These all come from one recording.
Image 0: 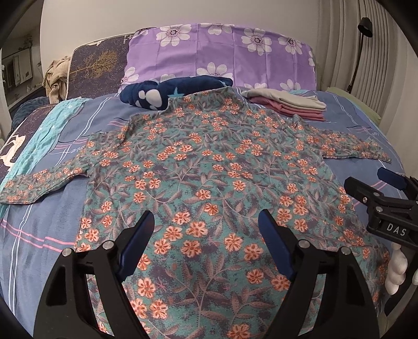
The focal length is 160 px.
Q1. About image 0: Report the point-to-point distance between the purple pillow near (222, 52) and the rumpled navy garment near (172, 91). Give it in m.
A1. 0.714 metres

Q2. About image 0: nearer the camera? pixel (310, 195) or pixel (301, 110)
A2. Pixel (310, 195)

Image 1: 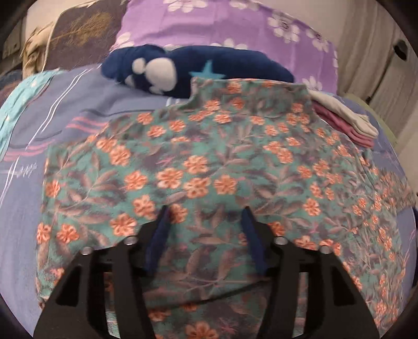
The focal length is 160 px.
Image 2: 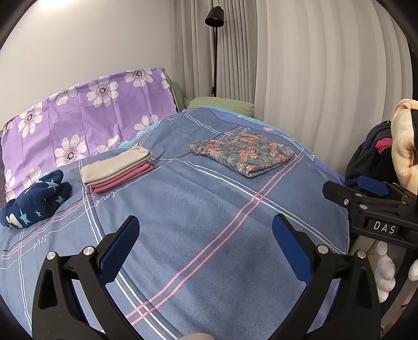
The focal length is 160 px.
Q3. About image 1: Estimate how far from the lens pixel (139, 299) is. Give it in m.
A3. 0.043 metres

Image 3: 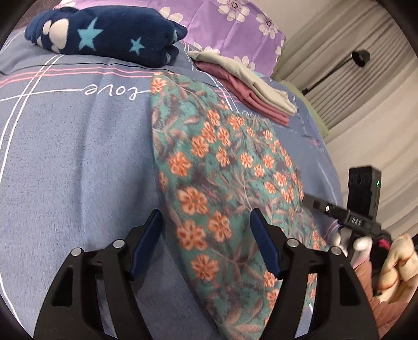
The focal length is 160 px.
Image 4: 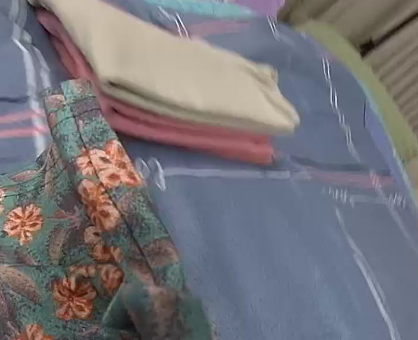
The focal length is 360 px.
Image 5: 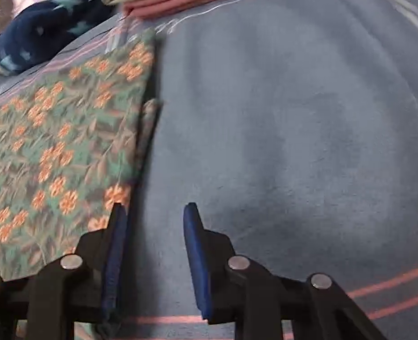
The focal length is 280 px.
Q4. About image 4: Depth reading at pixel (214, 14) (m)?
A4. 0.680 metres

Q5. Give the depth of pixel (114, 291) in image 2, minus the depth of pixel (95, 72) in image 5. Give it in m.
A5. -0.092 metres

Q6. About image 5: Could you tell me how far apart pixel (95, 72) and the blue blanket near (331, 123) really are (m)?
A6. 0.242 metres

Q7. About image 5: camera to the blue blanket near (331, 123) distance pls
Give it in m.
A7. 0.152 metres

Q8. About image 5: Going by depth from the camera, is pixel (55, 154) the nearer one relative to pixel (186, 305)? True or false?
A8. False

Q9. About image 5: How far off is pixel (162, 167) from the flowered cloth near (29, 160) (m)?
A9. 0.156 metres

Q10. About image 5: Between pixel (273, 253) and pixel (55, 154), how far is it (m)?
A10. 0.200 metres

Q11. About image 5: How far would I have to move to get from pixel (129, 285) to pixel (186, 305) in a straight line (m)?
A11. 0.039 metres

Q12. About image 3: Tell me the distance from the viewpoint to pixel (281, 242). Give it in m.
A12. 0.073 metres

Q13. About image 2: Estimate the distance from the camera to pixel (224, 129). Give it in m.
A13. 0.723 metres

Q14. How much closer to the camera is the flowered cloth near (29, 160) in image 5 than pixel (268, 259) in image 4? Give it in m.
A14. 0.052 metres

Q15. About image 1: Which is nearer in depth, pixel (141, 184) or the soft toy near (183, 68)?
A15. Pixel (141, 184)

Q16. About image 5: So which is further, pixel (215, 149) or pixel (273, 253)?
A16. Pixel (215, 149)

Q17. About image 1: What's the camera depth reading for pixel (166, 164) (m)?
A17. 0.143 metres

